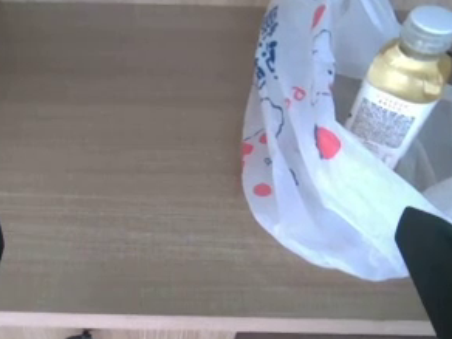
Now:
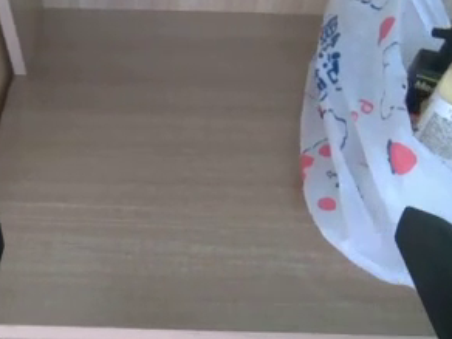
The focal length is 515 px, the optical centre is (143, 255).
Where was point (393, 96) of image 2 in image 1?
[320, 82]
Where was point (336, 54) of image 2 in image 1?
[273, 43]
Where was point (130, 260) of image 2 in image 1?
[70, 247]
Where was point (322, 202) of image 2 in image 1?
[258, 188]
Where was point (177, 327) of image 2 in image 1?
[111, 311]
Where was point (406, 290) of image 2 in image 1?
[340, 274]
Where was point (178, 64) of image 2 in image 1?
[130, 56]
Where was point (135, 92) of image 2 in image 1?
[85, 83]
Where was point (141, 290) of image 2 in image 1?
[79, 276]
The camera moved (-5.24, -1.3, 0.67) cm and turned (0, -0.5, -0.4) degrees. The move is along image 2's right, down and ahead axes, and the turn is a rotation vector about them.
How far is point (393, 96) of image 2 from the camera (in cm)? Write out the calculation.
Match in image 1: (320, 82)
Lens distortion: small
Without the rotation = (320, 82) rotated by (0, 0.5, 0.4) degrees = (326, 83)
Parallax in x = 326 - 393 = -67 px
Pixels from centre = 326 - 143 = 183 px
Depth = (focal length · move right - pixels from centre · move ahead) / parallax = (515 · (-5.24) - 183 · 0.67) / (-67) = (-2698.6 - 122.61) / (-67) = -2821.21 / (-67) = 42.1 cm
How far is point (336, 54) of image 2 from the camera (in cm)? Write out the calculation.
Match in image 1: (273, 43)
Lens distortion: small
Without the rotation = (273, 43) rotated by (0, 0.5, 0.4) degrees = (279, 43)
Parallax in x = 279 - 336 = -57 px
Pixels from centre = 279 - 143 = 136 px
Depth = (focal length · move right - pixels from centre · move ahead) / parallax = (515 · (-5.24) - 136 · 0.67) / (-57) = (-2698.6 - 91.12) / (-57) = -2789.72 / (-57) = 48.9 cm
